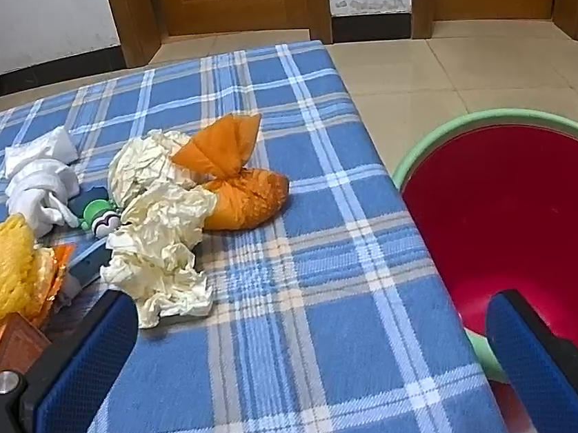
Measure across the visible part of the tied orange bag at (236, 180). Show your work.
Actual size: about 6.5 cm
Edges: (210, 126), (258, 225)
Apparent size = sqrt((258 - 210)^2 + (225 - 126)^2) = 110 px
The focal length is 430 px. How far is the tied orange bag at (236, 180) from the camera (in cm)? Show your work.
Distance from the camera = focal length * actual size / apparent size = 430 * 6.5 / 110 = 25.4 cm
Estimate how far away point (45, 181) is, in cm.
25.7
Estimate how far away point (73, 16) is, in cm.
170.1
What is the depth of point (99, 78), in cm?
185.1
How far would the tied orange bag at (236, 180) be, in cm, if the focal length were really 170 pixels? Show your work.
Distance from the camera = focal length * actual size / apparent size = 170 * 6.5 / 110 = 10.0 cm
